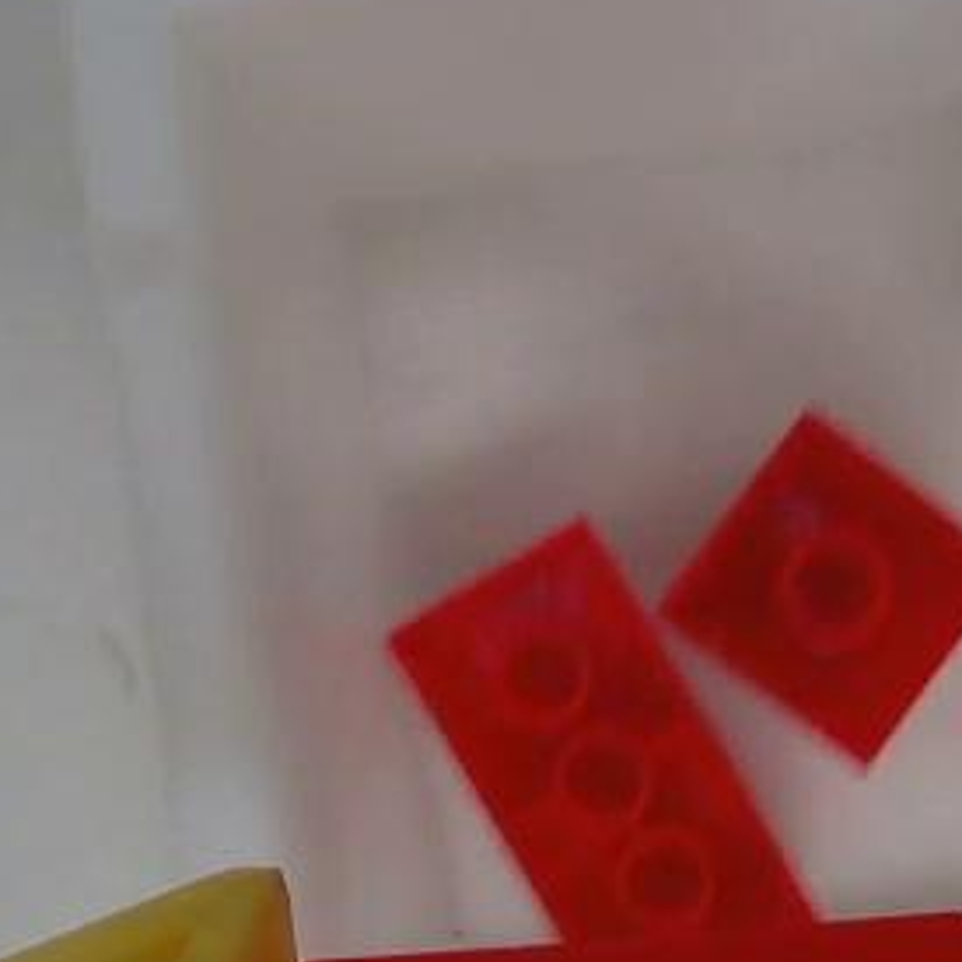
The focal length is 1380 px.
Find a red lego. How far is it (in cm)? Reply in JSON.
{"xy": [834, 585], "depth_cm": 16.6}
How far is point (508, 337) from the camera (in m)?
0.211
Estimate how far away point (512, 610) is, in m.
0.183
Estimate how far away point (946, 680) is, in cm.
20.5
